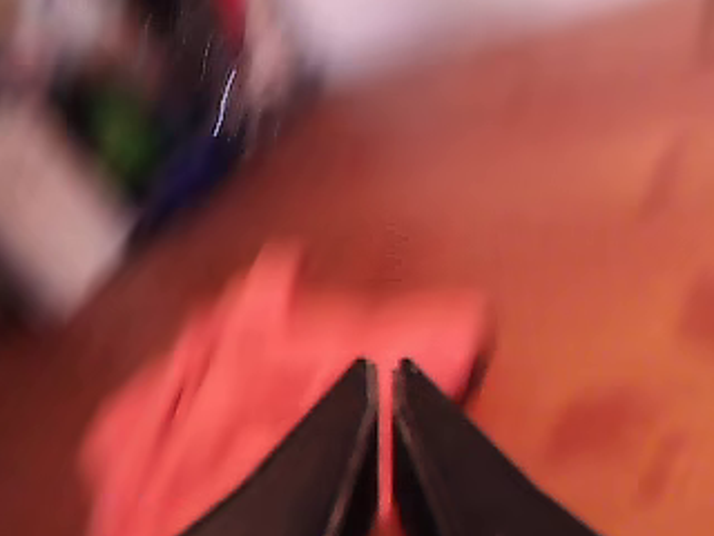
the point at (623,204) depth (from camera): 0.527 meters.
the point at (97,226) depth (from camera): 0.946 meters.
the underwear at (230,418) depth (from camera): 0.575 meters.
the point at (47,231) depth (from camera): 0.913 meters.
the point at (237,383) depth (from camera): 0.600 meters.
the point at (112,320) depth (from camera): 0.784 meters.
